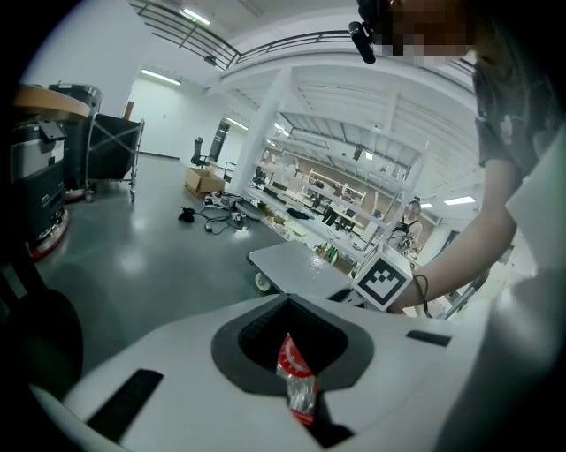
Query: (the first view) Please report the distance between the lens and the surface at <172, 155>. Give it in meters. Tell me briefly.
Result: The camera is 3.39 m from the surface at <172, 155>.
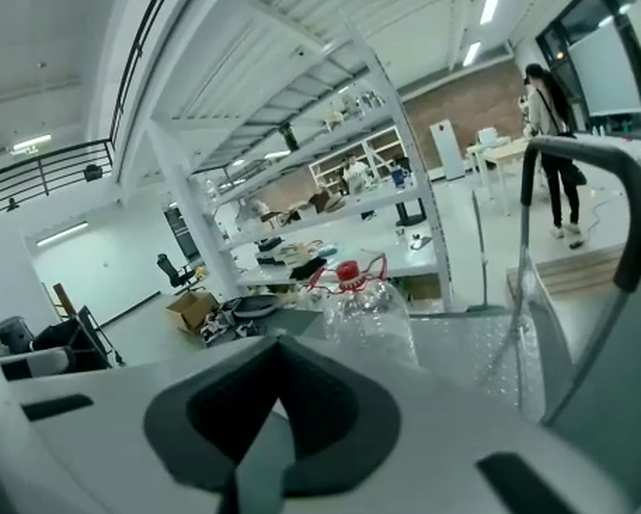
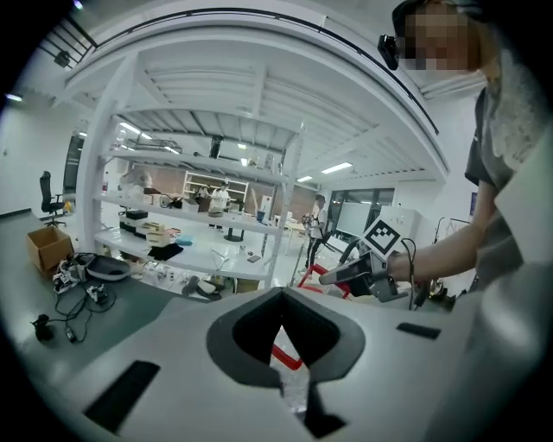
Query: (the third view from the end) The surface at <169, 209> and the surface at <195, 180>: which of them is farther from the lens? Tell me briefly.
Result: the surface at <195, 180>
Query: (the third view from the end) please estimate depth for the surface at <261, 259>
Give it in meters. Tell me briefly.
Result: Maybe 0.82 m.
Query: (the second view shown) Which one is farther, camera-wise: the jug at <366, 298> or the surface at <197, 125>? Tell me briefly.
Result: The surface at <197, 125> lies farther out.
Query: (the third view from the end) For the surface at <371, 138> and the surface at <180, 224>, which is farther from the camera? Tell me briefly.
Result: Probably the surface at <371, 138>.
